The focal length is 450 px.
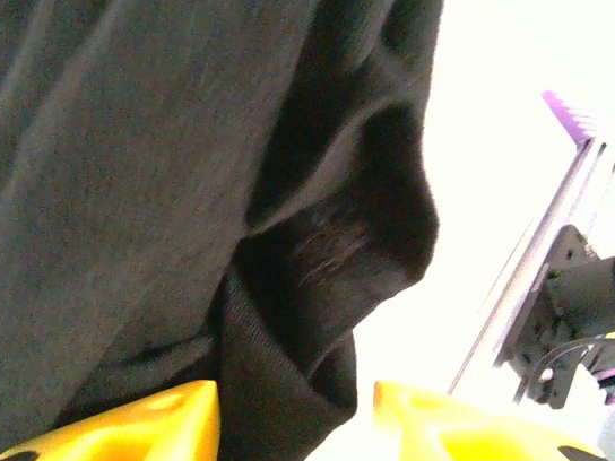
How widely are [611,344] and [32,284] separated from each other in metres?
0.441

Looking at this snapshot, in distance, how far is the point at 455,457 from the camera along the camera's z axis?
72 mm

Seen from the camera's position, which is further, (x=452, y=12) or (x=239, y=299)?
(x=452, y=12)

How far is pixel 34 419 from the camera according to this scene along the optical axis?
0.217 feet

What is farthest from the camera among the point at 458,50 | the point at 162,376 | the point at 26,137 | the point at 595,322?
the point at 458,50

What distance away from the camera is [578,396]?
0.391 meters

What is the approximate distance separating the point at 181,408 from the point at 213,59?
57 millimetres

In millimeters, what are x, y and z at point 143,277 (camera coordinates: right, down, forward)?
(-24, 7, 65)

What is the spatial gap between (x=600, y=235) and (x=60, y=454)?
1.918 feet

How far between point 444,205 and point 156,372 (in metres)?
0.347

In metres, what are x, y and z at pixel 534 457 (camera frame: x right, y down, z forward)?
(0.032, 0.032, 0.062)

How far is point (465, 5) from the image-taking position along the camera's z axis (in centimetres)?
54.5

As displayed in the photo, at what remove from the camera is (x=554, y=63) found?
60.0cm

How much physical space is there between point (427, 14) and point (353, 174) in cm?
2.7

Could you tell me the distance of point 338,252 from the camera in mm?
83

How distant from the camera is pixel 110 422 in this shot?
7.1 centimetres

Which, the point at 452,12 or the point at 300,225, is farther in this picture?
the point at 452,12

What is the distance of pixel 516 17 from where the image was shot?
23.50 inches

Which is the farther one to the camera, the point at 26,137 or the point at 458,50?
the point at 458,50

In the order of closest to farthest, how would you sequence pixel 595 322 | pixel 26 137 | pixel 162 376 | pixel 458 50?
pixel 26 137 → pixel 162 376 → pixel 595 322 → pixel 458 50

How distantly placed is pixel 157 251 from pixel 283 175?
0.90 inches

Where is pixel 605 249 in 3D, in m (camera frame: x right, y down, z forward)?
(0.336, 0.021, 0.509)

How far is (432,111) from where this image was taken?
432 millimetres
